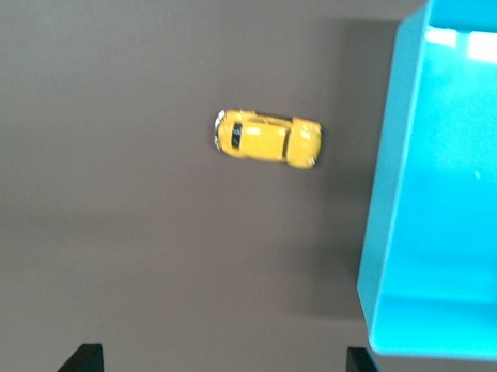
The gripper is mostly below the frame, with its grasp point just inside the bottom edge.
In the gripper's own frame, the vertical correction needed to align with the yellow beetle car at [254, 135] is 0.100 m up.
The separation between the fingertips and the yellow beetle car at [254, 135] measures 0.275 m.
